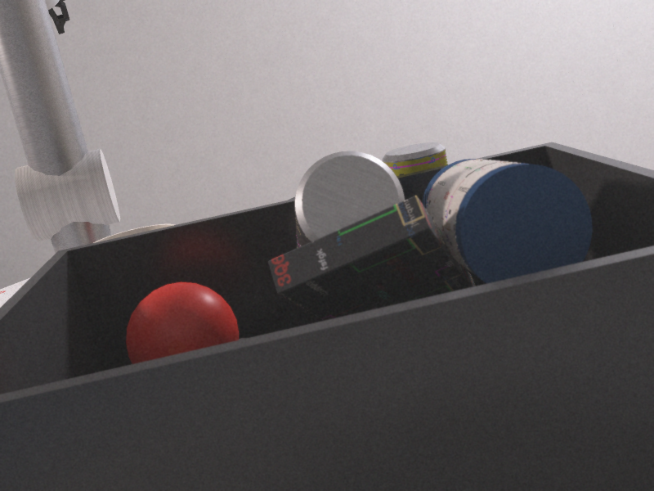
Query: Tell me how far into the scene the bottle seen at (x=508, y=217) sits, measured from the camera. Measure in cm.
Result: 39.1 centimeters.
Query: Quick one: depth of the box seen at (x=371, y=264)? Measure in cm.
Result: 41.1 centimeters.
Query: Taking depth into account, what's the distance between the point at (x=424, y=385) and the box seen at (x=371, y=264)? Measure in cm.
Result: 10.0 centimeters.
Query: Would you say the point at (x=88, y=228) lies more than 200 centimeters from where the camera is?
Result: No.
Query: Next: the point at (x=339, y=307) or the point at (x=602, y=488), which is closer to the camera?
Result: The point at (x=602, y=488).
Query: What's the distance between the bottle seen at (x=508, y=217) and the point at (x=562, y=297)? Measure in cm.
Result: 7.8 centimeters.
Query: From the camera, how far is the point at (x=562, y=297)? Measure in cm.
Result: 32.2 centimeters.
